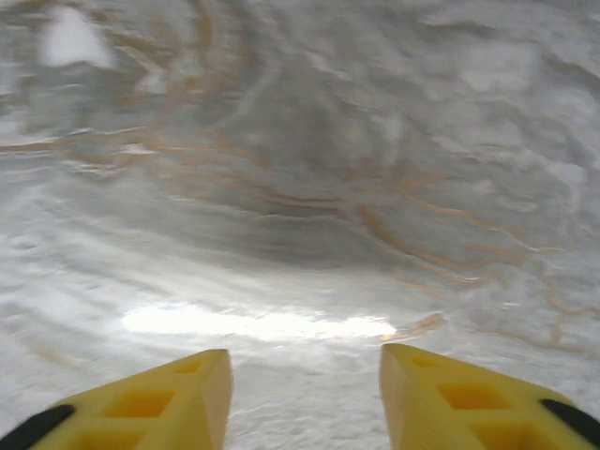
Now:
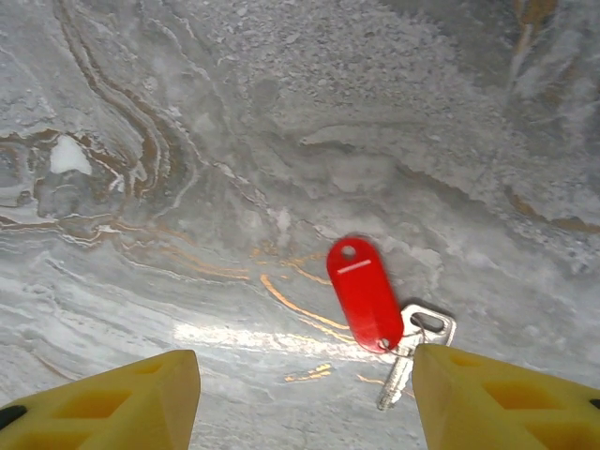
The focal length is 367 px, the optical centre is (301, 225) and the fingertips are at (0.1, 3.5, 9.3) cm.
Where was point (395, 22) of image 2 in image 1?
out of view
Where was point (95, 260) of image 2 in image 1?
[115, 195]
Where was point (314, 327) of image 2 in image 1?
[423, 270]
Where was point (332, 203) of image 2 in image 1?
[458, 107]
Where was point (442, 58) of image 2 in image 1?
out of view
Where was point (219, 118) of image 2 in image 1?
out of view
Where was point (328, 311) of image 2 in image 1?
[443, 248]
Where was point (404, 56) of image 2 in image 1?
out of view
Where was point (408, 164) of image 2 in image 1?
[558, 53]
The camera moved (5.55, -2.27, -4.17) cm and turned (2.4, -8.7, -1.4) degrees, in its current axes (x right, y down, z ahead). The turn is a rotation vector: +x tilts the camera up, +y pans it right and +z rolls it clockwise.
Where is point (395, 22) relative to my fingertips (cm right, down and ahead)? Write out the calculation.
In image 1: out of view, so can't triangulate
Depth by eye ≈ 13.4 cm
Right of the camera = (x - centre x) * depth / focal length = (395 - 301) * 13.4 / 367 = 3.4 cm
Down from the camera = (y - centre y) * depth / focal length = (22 - 225) * 13.4 / 367 = -7.4 cm
Offset = (right, down, depth) - fingertips = (3.4, -7.4, 13.4) - (0.1, 3.5, 9.3) = (3.3, -10.9, 4.1) cm
Between the fingers? no
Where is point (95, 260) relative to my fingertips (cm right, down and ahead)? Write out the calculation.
In image 1: (115, 195)
Lens distortion: small
Without the rotation = (115, 195) rotated by (-2.4, 8.7, 1.4) degrees = (181, 208)
Shift in x = 181 - 95 = 86 px
Pixels from centre = 181 - 301 = -120 px
Depth = (focal length * move right - pixels from centre * move ahead) / shift = (367 * 5.55 - (-120) * (-4.17)) / 86 = (2036.85 - 500.4) / 86 = 1536.45 / 86 = 17.9 cm
Right of the camera = (x - centre x) * depth / focal length = (95 - 301) * 17.9 / 367 = -10.0 cm
Down from the camera = (y - centre y) * depth / focal length = (260 - 225) * 17.9 / 367 = 1.7 cm
Offset = (right, down, depth) - fingertips = (-10.0, 1.7, 17.9) - (0.1, 3.5, 9.3) = (-10.1, -1.8, 8.6) cm
Between the fingers? no
